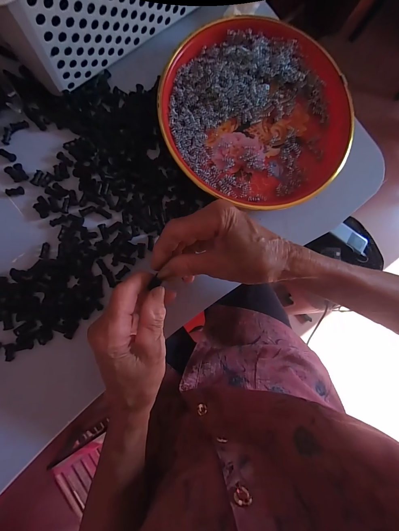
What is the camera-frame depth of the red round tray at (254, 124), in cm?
29.1
